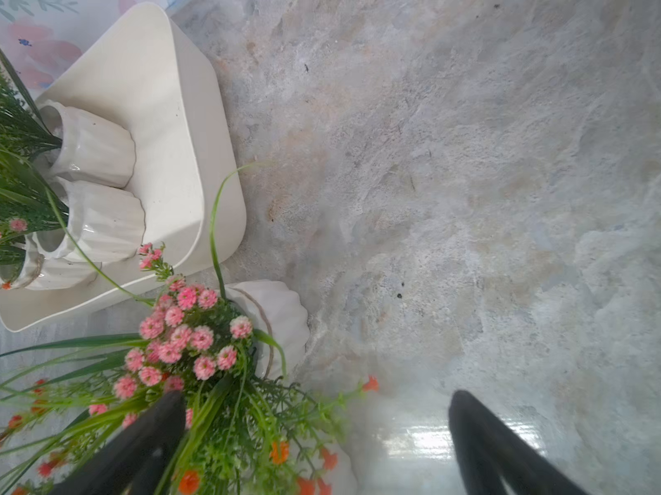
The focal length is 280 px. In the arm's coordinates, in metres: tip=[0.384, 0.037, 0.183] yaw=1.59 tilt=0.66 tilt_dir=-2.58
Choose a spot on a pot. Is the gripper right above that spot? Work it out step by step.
Pot: at (94, 157)
Spot straight below the gripper: (393, 322)
Error right in the image ≈ -0.343 m
Error up in the image ≈ 0.170 m
Image right, in the arm's axes = (cos(yaw), sin(yaw)) = (cos(1.59), sin(1.59)) = (-0.019, 1.000)
Image up, in the arm's axes = (-sin(yaw), cos(yaw)) = (-1.000, -0.019)
Move = error right × image right + error up × image up = -0.343 × (-0.019, 1.000) + 0.170 × (-1.000, -0.019) = (-0.163, -0.346) m
New position = tip + move = (0.384, 0.037) + (-0.163, -0.346) = (0.221, -0.309) m
Length of the move = √((-0.163)² + (-0.346)²) = 0.382 m
Lined up (within 0.02 m)? 0.382 ≥ 0.02, so no
